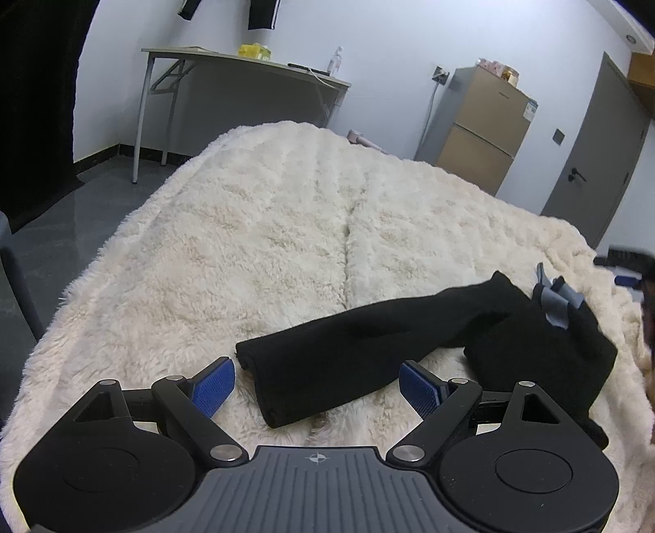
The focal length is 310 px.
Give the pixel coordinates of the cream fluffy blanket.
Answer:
[254,230]

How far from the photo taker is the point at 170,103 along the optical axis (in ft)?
4.59

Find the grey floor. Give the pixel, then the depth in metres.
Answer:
(62,230), 0.933 metres

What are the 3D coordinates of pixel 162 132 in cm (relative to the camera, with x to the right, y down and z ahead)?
(-93.2, -97.6, 151.6)

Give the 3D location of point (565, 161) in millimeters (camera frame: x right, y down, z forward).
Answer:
(1660, -880, 1399)

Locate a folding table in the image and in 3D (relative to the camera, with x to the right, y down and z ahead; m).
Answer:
(245, 59), at (-0.291, -0.971, 0.984)

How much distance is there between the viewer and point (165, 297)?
0.20 metres

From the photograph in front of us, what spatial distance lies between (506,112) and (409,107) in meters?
0.55

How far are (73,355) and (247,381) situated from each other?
11.8 centimetres

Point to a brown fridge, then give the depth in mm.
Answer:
(483,127), 1098 mm

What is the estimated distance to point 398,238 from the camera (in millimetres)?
400

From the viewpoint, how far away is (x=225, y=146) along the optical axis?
489 mm

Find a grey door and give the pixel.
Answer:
[594, 156]

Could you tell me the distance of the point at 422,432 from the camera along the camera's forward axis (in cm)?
7.0

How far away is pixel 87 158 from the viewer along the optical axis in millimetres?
1299

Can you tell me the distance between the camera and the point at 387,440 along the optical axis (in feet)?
0.58

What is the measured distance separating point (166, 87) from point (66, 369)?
1757 mm

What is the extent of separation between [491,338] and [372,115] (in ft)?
5.14

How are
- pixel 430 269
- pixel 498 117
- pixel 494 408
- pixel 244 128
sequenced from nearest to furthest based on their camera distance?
1. pixel 494 408
2. pixel 430 269
3. pixel 244 128
4. pixel 498 117

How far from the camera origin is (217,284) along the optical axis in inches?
9.05

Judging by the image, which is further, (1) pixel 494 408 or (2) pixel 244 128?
(2) pixel 244 128

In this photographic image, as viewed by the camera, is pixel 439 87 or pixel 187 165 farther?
pixel 439 87

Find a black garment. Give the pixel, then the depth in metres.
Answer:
(369, 349), 0.202 metres
